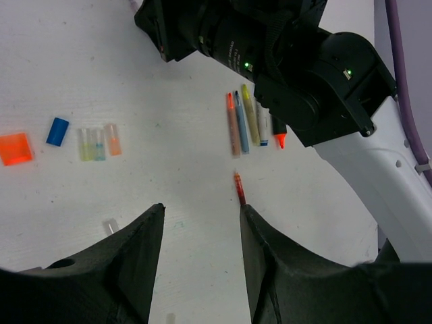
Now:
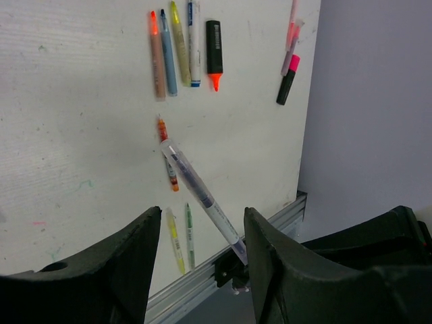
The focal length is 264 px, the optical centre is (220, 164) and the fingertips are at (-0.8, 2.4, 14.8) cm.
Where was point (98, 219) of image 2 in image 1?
[187, 256]
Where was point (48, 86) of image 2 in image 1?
[159, 150]
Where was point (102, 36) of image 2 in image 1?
[195, 113]
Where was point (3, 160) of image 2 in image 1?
[128, 202]
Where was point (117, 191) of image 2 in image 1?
[202, 232]
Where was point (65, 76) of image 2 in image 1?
[170, 143]
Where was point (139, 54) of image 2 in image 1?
[220, 123]
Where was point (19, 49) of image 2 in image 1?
[145, 127]
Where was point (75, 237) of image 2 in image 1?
[168, 269]
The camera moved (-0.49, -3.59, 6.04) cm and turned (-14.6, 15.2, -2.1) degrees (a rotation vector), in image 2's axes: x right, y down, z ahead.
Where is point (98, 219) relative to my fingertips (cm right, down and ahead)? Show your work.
Match in image 1: (187, 256)
Lens distortion: small
With the camera's turn undone = (187, 256) rotated by (14.6, -15.2, 2.1) degrees = (113, 186)
Disparity in y = 186 - 219 = -33 px
Pixels from centre = 186 - 164 = 22 px
Depth = (focal length * move down - pixels from centre * move ahead) / disparity = (264 * (-3.59) - 22 * 6.04) / (-33) = (-947.76 - 132.88) / (-33) = -1080.64 / (-33) = 32.7 cm
Right of the camera = (x - centre x) * depth / focal length = (98 - 220) * 32.7 / 264 = -15.1 cm
Down from the camera = (y - centre y) * depth / focal length = (219 - 164) * 32.7 / 264 = 6.8 cm
From the fingertips = (right, down, depth) - fingertips = (-15.1, 6.8, 32.7) - (-0.8, 2.4, 14.8) = (-14.3, 4.4, 17.9) cm
Between the fingers? no
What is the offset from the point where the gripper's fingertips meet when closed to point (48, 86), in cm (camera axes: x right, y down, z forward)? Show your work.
Match in image 1: (159, 150)
Lens distortion: small, but the shift is too small to rely on once the turn is undone
Depth: about 25.7 cm
Right of the camera: about -17.0 cm
Down from the camera: about -7.7 cm
From the fingertips = (right, down, depth) - fingertips = (-17.0, -7.7, 25.7) - (-0.8, 2.4, 14.8) = (-16.2, -10.1, 10.9) cm
Between the fingers? no
